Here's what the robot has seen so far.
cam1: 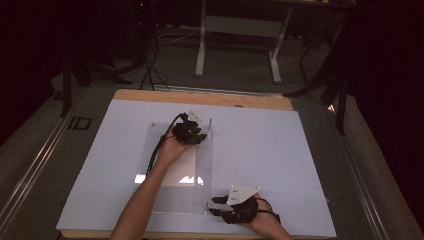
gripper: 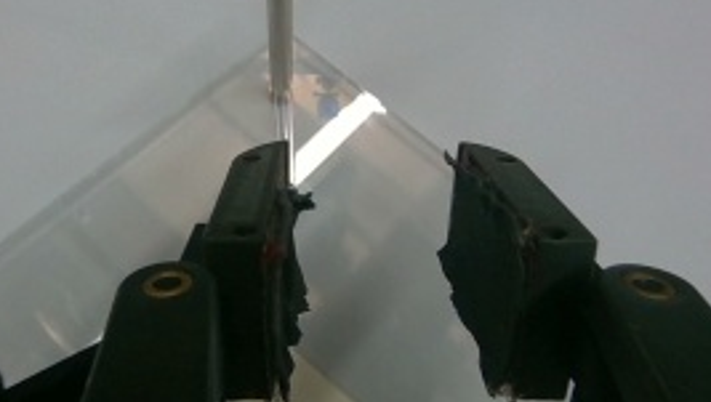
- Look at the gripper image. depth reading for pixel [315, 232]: 15 cm
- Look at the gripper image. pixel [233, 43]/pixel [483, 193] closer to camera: pixel [483, 193]
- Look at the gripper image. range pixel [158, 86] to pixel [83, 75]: 2 cm
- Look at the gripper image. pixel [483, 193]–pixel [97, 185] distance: 11 cm
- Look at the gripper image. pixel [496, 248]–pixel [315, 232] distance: 7 cm
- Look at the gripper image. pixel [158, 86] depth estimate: 17 cm
